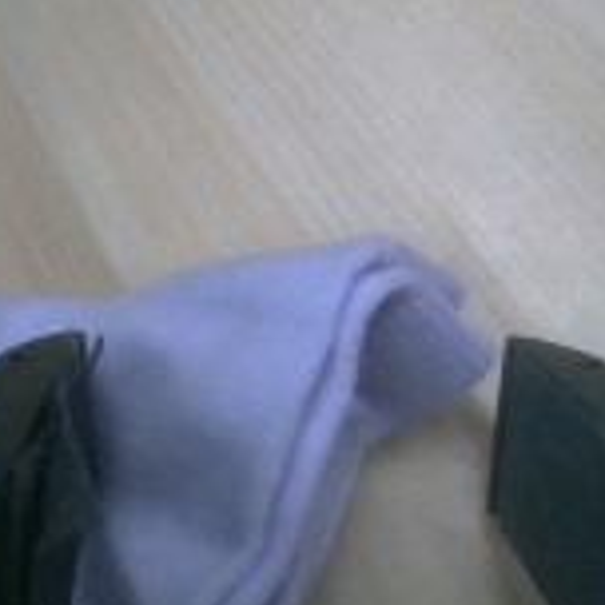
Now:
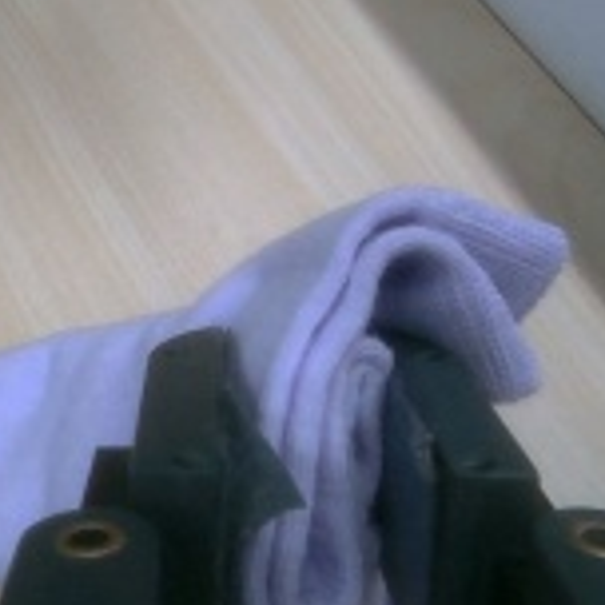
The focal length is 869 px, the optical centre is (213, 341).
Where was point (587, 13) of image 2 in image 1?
out of view
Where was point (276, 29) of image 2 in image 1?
out of view
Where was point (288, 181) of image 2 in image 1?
out of view
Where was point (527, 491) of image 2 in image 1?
on the gripper
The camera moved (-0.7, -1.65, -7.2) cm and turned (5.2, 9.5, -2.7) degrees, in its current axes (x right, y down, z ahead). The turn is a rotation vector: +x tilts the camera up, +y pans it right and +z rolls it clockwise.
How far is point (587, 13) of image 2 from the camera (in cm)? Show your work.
Match in image 1: out of view, so can't triangulate
Depth ≈ 20.7 cm
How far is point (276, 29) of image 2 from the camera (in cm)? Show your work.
Match in image 1: out of view, so can't triangulate
Depth ≈ 25.2 cm
